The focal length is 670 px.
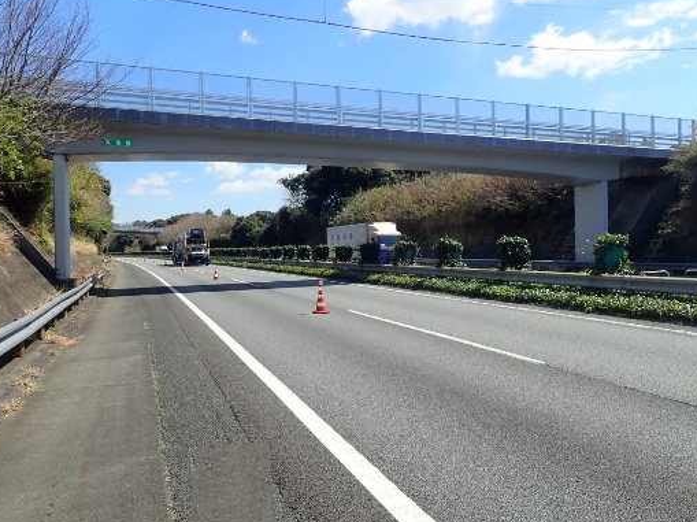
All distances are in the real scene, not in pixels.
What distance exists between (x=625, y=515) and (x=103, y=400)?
571cm

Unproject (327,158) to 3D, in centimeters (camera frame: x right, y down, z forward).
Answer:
(-95, -477, 3109)

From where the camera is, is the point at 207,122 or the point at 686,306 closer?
the point at 686,306

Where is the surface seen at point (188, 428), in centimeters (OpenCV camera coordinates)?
(-150, 157, 625)

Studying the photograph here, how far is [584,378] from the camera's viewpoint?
7.99m

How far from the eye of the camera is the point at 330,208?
2839 inches

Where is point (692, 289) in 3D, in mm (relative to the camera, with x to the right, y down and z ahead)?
(7385, 618, 14377)

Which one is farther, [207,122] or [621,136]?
[621,136]

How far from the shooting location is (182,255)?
241ft

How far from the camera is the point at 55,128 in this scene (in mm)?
15438

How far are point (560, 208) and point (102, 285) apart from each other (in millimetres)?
28357

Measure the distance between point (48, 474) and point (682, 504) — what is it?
452 cm

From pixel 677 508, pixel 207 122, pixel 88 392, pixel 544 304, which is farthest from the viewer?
pixel 207 122

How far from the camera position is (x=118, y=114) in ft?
83.1

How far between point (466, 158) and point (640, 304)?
19.0 m

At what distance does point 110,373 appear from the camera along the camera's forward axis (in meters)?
9.33

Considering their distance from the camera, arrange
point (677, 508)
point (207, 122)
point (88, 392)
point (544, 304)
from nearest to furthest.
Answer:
point (677, 508)
point (88, 392)
point (544, 304)
point (207, 122)

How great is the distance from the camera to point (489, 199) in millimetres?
46728

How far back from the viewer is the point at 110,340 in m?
12.9

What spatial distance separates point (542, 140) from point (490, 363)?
25.2 metres

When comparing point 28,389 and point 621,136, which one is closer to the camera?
point 28,389

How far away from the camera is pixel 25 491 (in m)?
4.79

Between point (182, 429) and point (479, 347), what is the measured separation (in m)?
5.67
